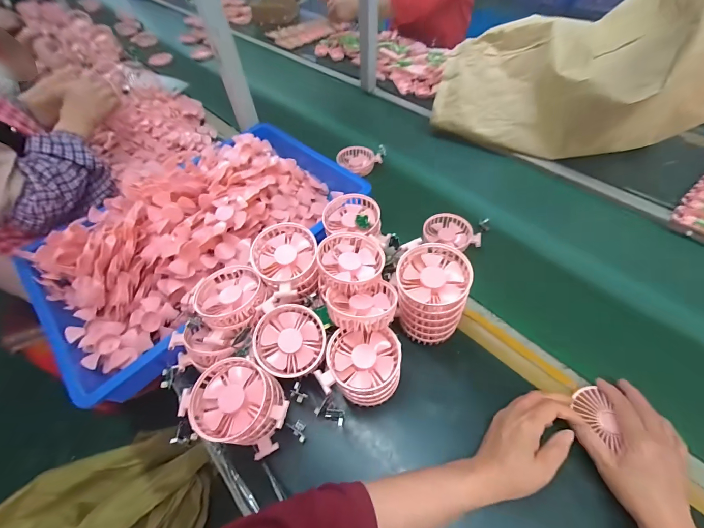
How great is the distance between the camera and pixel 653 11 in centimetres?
66.6

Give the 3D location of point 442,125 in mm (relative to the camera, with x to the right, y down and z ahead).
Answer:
(235, -359, 809)

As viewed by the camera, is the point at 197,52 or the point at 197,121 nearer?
the point at 197,121

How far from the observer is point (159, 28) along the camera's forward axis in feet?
4.909

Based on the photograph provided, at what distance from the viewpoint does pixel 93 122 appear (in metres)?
0.734

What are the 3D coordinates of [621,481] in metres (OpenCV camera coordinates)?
(0.293, 0.236, 0.339)

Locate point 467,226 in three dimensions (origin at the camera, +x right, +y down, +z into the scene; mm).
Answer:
(223, -72, 605)

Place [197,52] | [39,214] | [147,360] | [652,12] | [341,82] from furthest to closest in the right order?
1. [197,52]
2. [341,82]
3. [652,12]
4. [39,214]
5. [147,360]

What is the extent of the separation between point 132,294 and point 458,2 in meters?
1.450

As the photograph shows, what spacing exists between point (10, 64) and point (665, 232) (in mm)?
2054

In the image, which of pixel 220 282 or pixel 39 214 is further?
pixel 39 214

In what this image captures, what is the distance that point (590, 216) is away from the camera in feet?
2.053

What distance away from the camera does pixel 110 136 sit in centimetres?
92.3

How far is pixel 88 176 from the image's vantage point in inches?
26.38

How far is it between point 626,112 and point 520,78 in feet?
0.864

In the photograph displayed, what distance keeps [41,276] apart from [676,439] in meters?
0.952

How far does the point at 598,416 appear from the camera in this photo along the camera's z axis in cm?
39.3

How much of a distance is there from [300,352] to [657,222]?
706 mm

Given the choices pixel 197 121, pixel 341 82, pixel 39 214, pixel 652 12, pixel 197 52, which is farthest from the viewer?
pixel 197 52

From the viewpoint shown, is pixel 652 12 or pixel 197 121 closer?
pixel 652 12

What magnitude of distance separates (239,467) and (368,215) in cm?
40.3

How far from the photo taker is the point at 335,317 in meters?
0.383

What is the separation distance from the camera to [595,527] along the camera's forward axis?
1.163 ft
